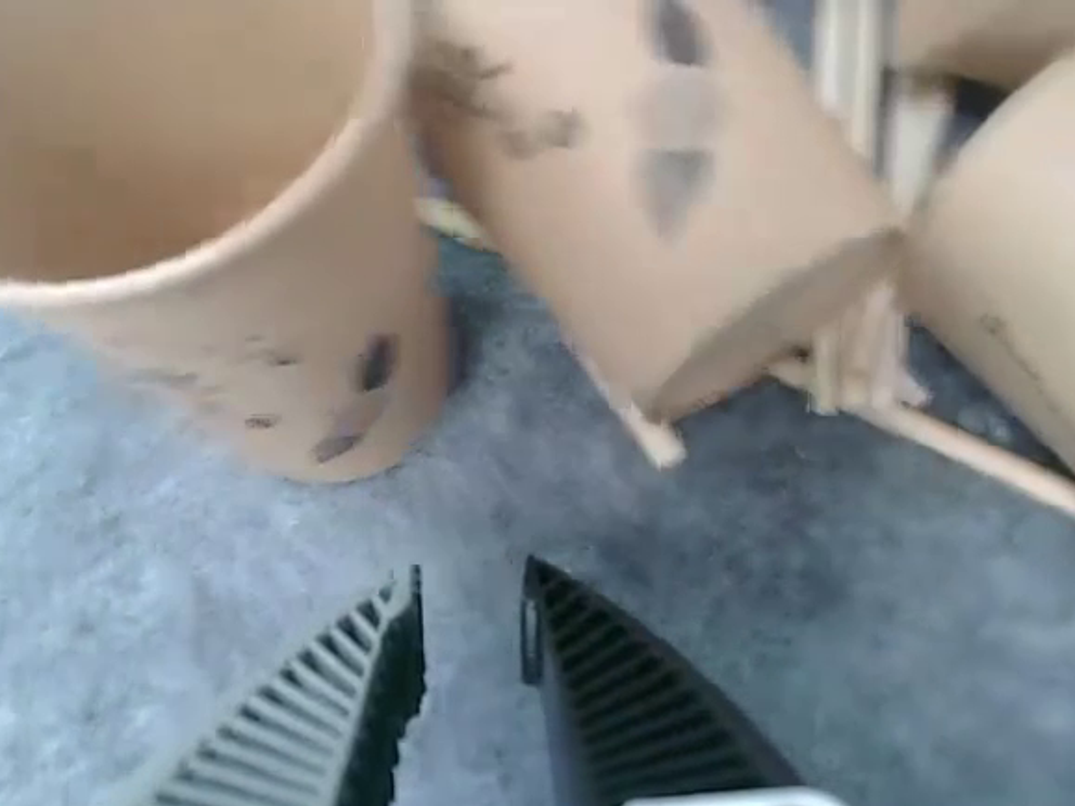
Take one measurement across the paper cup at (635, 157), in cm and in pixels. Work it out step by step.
Actual size ≈ 5.2 cm
Opposite edges: (506, 257), (781, 45)
Apparent size = √((781 - 506)² + (257 - 45)²) = 347 px
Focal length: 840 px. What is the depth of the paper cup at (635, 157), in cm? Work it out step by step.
Depth = focal length · actual size / apparent size = 840 · 5.2 / 347 = 12.6 cm
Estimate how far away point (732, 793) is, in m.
0.081
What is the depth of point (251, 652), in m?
0.157
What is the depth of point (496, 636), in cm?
15.2
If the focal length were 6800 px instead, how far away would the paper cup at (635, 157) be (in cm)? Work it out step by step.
Depth = focal length · actual size / apparent size = 6800 · 5.2 / 347 = 101.9 cm
